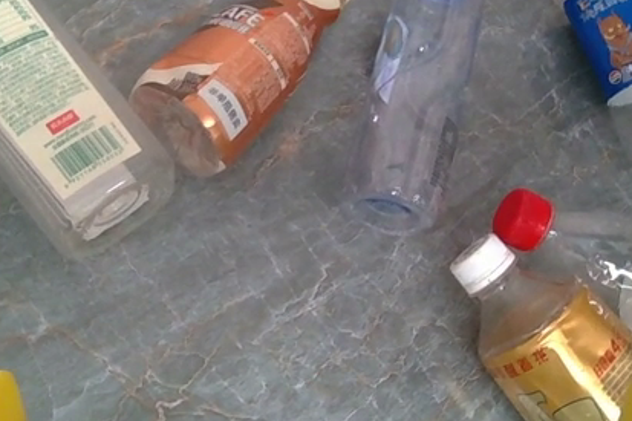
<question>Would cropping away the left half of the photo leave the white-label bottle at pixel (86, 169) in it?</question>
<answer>no</answer>
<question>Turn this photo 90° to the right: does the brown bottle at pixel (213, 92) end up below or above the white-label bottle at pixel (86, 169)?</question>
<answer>below</answer>
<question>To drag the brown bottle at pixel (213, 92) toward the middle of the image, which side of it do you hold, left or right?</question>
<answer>right</answer>
